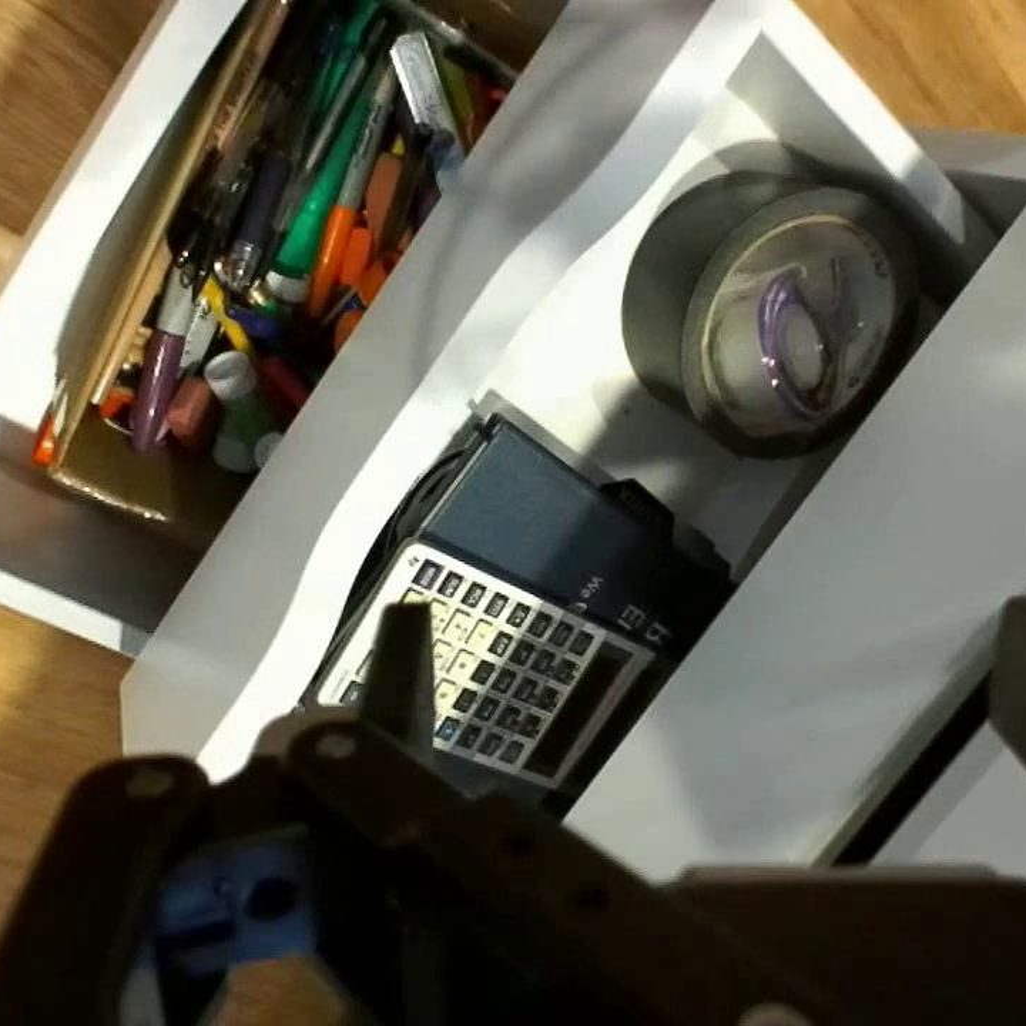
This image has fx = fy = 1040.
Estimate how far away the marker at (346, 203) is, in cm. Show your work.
Actual size: about 10.6 cm
Opposite edges: (311, 316), (388, 73)
Size in the image = sqrt((388 - 311)^2 + (316 - 73)^2) = 255 px
Distance = focal length * actual size / size in the image = 1040 * 10.6 / 255 = 43.2 cm
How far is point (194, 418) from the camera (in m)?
0.438
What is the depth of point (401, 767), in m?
0.112
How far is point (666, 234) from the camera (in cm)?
38.4
